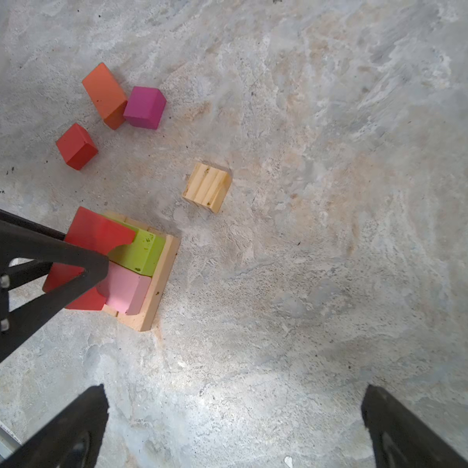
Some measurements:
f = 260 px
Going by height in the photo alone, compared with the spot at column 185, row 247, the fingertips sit lower.
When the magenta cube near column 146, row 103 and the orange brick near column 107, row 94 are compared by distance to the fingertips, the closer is the magenta cube.
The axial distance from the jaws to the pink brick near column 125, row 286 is 104 millimetres.
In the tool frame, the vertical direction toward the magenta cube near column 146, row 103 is up.
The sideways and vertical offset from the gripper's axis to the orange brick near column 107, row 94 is 120 millimetres to the left and 101 millimetres up.
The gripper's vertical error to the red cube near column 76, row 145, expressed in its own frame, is 60 millimetres up.
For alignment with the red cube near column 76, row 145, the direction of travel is left.
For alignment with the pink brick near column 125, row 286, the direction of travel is left.
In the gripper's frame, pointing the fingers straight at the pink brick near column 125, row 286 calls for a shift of 78 millimetres to the left and 22 millimetres down.
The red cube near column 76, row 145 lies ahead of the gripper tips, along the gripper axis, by 215 millimetres.
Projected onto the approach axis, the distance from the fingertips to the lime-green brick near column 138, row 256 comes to 115 millimetres.
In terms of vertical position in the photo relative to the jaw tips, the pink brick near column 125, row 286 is further up.
